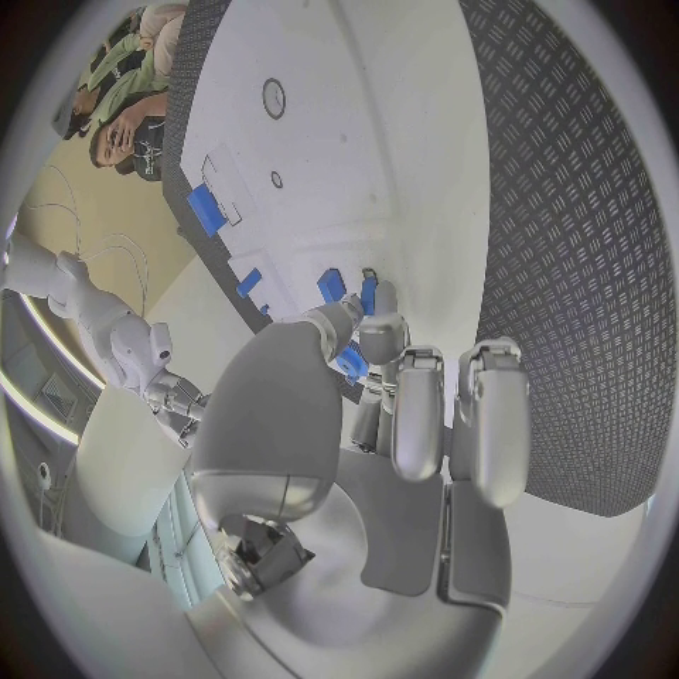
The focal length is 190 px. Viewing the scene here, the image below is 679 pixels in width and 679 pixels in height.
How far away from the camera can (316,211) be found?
12.6cm

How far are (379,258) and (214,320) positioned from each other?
1.555m

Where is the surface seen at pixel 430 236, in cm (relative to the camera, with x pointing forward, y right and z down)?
(9.6, 4.9, -4.6)

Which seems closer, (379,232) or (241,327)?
(379,232)

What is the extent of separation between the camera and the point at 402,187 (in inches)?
3.43

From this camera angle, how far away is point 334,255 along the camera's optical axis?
14.9cm

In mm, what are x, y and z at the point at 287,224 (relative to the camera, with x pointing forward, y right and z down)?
(154, -48, -81)

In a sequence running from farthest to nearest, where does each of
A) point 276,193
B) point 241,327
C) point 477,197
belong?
1. point 241,327
2. point 276,193
3. point 477,197

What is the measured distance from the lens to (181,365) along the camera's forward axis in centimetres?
109.7

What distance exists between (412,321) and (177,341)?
5.046 ft

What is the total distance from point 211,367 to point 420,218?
1.619 metres

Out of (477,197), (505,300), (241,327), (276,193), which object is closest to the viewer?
(477,197)

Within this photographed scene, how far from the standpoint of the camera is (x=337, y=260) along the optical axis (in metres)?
0.152

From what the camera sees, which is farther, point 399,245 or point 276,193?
point 276,193

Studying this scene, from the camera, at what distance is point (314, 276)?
0.190m

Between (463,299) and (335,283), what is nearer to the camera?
(463,299)

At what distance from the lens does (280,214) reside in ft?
0.500

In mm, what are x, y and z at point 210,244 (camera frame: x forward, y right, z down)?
(366, -310, -180)

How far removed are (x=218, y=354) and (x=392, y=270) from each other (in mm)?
1589

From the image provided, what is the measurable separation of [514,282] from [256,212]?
0.753ft

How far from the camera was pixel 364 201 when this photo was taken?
0.327 feet

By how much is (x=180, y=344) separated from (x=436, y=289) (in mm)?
1564

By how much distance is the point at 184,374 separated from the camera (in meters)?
1.106
